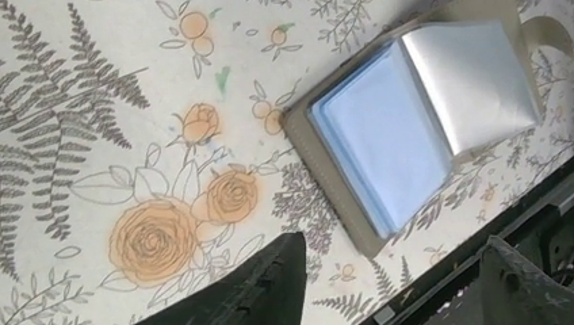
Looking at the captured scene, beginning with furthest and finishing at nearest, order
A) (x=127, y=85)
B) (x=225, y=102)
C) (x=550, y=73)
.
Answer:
(x=550, y=73) → (x=225, y=102) → (x=127, y=85)

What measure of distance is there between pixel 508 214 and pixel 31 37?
32.6 cm

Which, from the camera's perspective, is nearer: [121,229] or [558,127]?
[121,229]

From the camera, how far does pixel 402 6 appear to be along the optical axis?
1.082 feet

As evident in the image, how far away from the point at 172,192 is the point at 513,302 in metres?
0.205

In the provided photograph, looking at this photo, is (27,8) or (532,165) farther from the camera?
(532,165)

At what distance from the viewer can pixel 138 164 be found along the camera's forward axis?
26.9 centimetres

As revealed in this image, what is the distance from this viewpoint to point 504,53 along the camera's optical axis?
0.311 m

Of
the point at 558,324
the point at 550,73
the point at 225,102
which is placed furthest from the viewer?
the point at 550,73

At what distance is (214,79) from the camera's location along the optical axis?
0.919 ft

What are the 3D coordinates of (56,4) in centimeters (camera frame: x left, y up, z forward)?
(8.6, 6.0, 24.3)

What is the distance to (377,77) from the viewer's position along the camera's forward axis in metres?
0.313

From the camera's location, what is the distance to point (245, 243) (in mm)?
303

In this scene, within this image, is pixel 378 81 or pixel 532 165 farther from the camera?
pixel 532 165

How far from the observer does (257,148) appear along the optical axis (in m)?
0.298

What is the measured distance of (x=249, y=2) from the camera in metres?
0.282

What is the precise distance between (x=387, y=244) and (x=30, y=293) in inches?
7.56

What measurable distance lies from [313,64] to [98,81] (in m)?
0.104

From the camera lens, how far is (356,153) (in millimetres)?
315

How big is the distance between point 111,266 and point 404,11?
20.3 cm

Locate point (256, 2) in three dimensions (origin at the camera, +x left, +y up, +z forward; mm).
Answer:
(13, 76, 284)

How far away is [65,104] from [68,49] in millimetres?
22

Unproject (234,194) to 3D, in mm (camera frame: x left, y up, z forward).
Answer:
(24, -16, 296)
